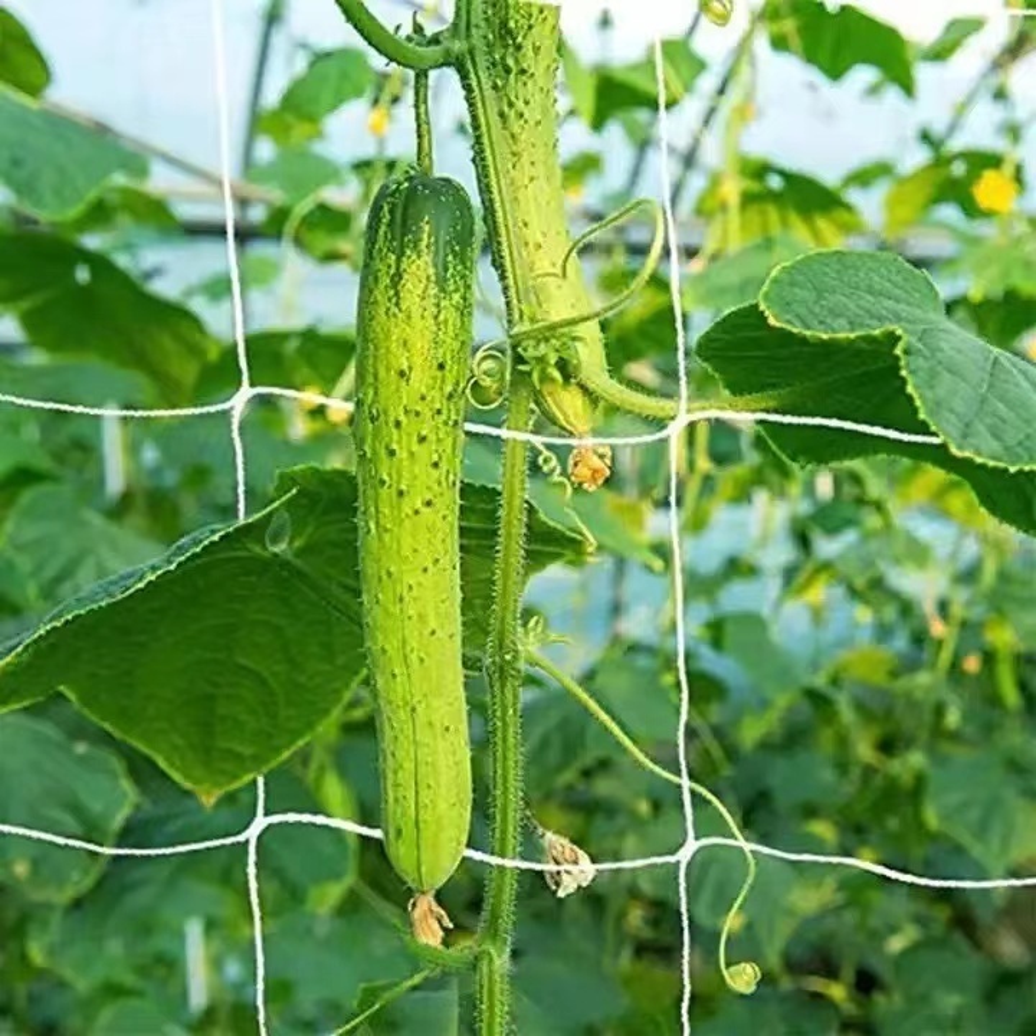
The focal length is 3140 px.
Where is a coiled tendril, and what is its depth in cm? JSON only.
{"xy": [488, 379], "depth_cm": 97.0}
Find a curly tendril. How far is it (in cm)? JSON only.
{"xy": [603, 717], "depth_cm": 96.9}
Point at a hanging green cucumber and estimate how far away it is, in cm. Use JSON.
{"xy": [419, 521], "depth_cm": 91.5}
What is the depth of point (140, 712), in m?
1.093
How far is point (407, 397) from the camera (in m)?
0.911
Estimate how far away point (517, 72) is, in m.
0.911
